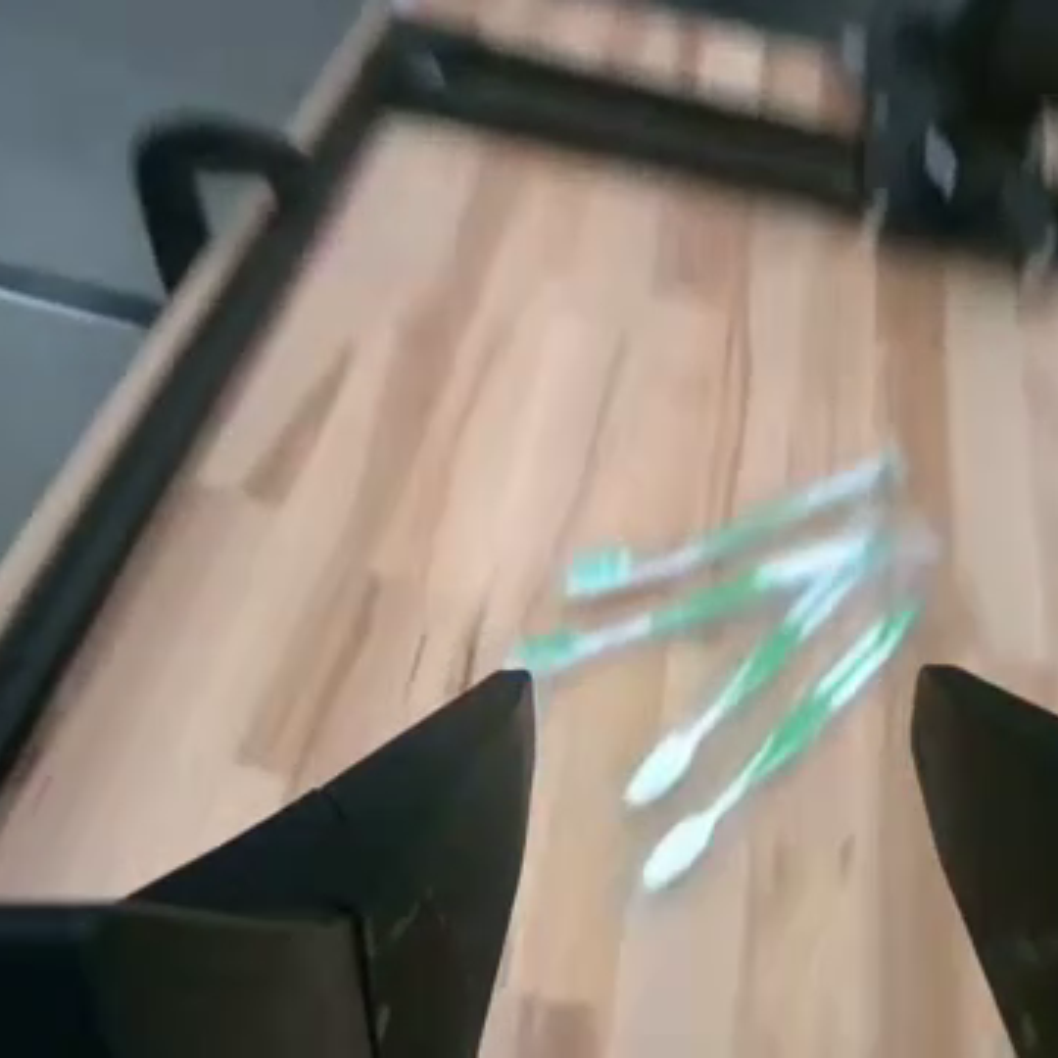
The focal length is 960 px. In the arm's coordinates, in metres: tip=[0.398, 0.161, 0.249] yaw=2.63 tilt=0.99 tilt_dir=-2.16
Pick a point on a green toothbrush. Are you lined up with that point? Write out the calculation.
Green toothbrush: at (562, 648)
Going straight down, the gripper lands at: (592, 1057)
Error right in the image ≈ -0.019 m
Error up in the image ≈ 0.154 m
Image right, in the arm's axes = (cos(yaw), sin(yaw)) = (cos(2.63), sin(2.63)) = (-0.872, 0.490)
Image up, in the arm's axes = (-sin(yaw), cos(yaw)) = (-0.490, -0.872)
Move = error right · image right + error up · image up = -0.019 · (-0.872, 0.490) + 0.154 · (-0.490, -0.872) = (-0.059, -0.144) m
Goal = tip + move = (0.398, 0.161) + (-0.059, -0.144) = (0.339, 0.017) m
Length of the move = √((-0.059)² + (-0.144)²) = 0.156 m
Lined up (within 0.02 m)? 0.156 ≥ 0.02, so no
